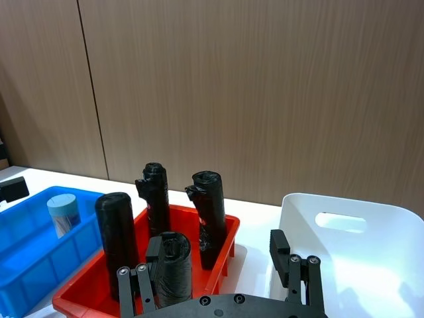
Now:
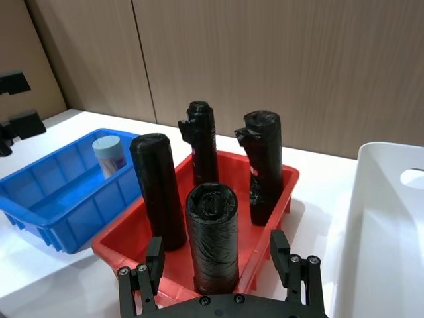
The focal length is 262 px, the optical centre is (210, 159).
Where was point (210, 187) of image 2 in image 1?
[168, 235]
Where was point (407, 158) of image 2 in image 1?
[317, 204]
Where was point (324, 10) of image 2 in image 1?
[250, 93]
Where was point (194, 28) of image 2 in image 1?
[147, 99]
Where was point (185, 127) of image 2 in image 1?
[141, 185]
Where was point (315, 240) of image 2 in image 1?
[256, 278]
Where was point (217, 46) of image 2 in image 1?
[167, 114]
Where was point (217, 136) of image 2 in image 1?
[169, 192]
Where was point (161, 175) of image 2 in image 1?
[122, 228]
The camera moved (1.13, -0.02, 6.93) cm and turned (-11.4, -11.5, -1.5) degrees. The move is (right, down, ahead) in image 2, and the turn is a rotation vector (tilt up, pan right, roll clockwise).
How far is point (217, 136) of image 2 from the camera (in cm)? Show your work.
Match in image 1: (169, 192)
Lens distortion: small
Without the rotation = (169, 192) rotated by (11.4, 11.5, 1.5) degrees = (222, 139)
Disparity in x = 222 − 217 = 5 px, too small to triangulate
Depth by eye ≈ 64.6 cm
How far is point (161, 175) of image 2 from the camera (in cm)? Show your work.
Match in image 1: (122, 228)
Lens distortion: small
Without the rotation = (122, 228) rotated by (11.4, 11.5, 1.5) degrees = (178, 171)
Disparity in x = 178 − 161 = 17 px
Pixels from centre = 178 − 210 = -32 px
Depth = (focal length × move right − pixels from centre × move ahead) / disparity = (262 × 1.13 − (-32) × 6.93) / 17 = (296.06 − (-221.76)) / 17 = 517.82 / 17 = 30.5 cm
